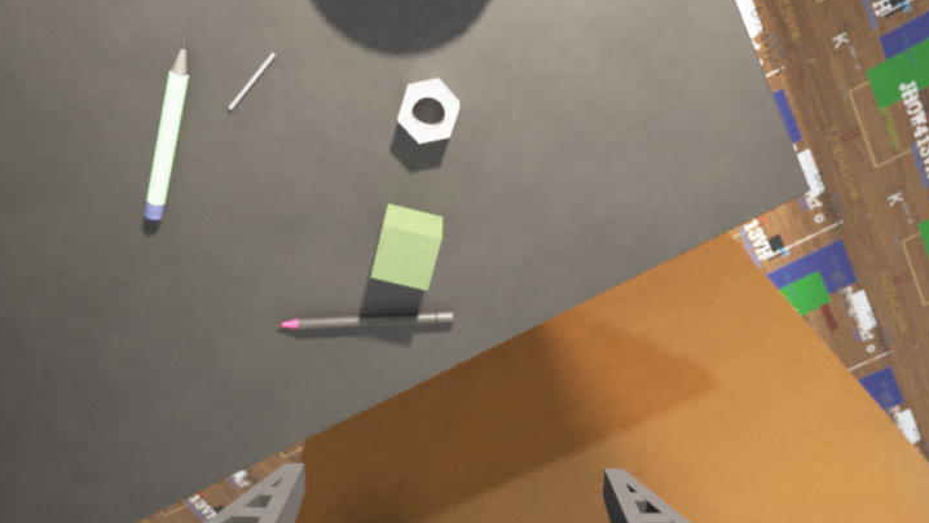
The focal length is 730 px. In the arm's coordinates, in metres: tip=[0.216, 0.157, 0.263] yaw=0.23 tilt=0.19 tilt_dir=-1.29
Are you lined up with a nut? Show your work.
Nut: pixel (425, 128)
Going straight down, the gripper lands at: (457, 118)
Gap right in the picture ≈ -0.019 m
Gap up in the picture ≈ -0.004 m
Picture right, in the arm's axes = (cos(yaw), sin(yaw)) = (cos(0.23), sin(0.23)) = (0.974, 0.228)
Picture up, in the arm's axes = (-sin(yaw), cos(yaw)) = (-0.228, 0.974)
Move = gap right * picture right + gap up * picture up = -0.019 * (0.974, 0.228) + (-0.004) * (-0.228, 0.974) = (-0.018, -0.008) m
Goal = tip + move = (0.216, 0.157) + (-0.018, -0.008) = (0.198, 0.149) m
Distance to move = sqrt((-0.018)^2 + (-0.008)^2) = 0.01970 m
Lined up (within 0.02 m)? 0.01970 < 0.02, so yes
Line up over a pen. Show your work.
Pen: pixel (370, 320)
Going straight down, the gripper lands at: (457, 118)
Gap right in the picture ≈ -0.055 m
Gap up in the picture ≈ -0.139 m
Picture right, in the arm's axes = (cos(yaw), sin(yaw)) = (cos(0.23), sin(0.23)) = (0.974, 0.228)
Picture up, in the arm's axes = (-sin(yaw), cos(yaw)) = (-0.228, 0.974)
Move = gap right * picture right + gap up * picture up = -0.055 * (0.974, 0.228) + (-0.139) * (-0.228, 0.974) = (-0.022, -0.148) m
Goal = tip + move = (0.216, 0.157) + (-0.022, -0.148) = (0.194, 0.009) m
Distance to move = sqrt((-0.022)^2 + (-0.148)^2) = 0.150 m
Lined up to begin with (within 0.02 m)? 0.150 >= 0.02, so no
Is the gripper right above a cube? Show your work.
Cube: pixel (408, 247)
Going straight down, the gripper lands at: (457, 118)
Gap right in the picture ≈ -0.028 m
Gap up in the picture ≈ -0.071 m
Picture right, in the arm's axes = (cos(yaw), sin(yaw)) = (cos(0.23), sin(0.23)) = (0.974, 0.228)
Picture up, in the arm's axes = (-sin(yaw), cos(yaw)) = (-0.228, 0.974)
Move = gap right * picture right + gap up * picture up = -0.028 * (0.974, 0.228) + (-0.071) * (-0.228, 0.974) = (-0.011, -0.076) m
Goal = tip + move = (0.216, 0.157) + (-0.011, -0.076) = (0.205, 0.081) m
Distance to move = sqrt((-0.011)^2 + (-0.076)^2) = 0.077 m
Lined up (within 0.02 m)? 0.077 >= 0.02, so no
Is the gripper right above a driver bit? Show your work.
Driver bit: pixel (252, 80)
Going straight down, the gripper lands at: (457, 118)
Gap right in the picture ≈ -0.122 m
Gap up in the picture ≈ 0.019 m
Picture right, in the arm's axes = (cos(yaw), sin(yaw)) = (cos(0.23), sin(0.23)) = (0.974, 0.228)
Picture up, in the arm's axes = (-sin(yaw), cos(yaw)) = (-0.228, 0.974)
Move = gap right * picture right + gap up * picture up = -0.122 * (0.974, 0.228) + 0.019 * (-0.228, 0.974) = (-0.123, -0.009) m
Goal = tip + move = (0.216, 0.157) + (-0.123, -0.009) = (0.093, 0.148) m
Distance to move = sqrt((-0.123)^2 + (-0.009)^2) = 0.123 m
Lined up (within 0.02 m)? 0.123 >= 0.02, so no
